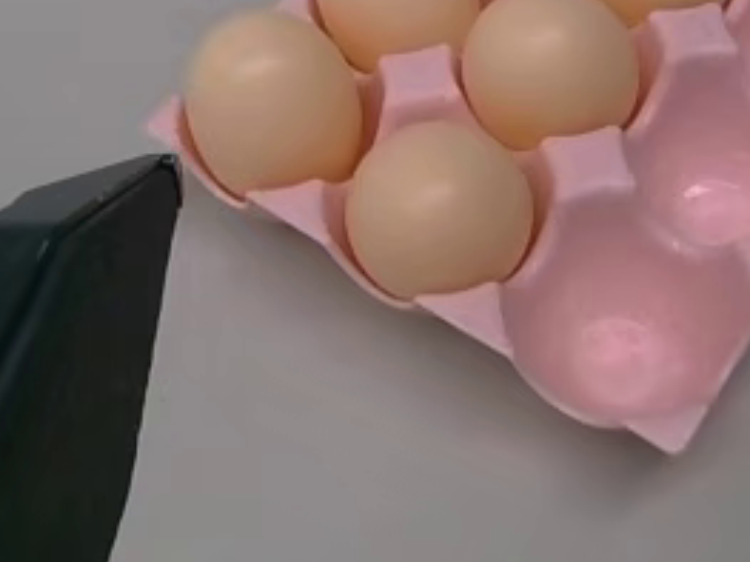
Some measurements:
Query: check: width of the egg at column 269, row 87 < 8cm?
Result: yes
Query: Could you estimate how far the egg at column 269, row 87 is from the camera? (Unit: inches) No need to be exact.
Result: 9
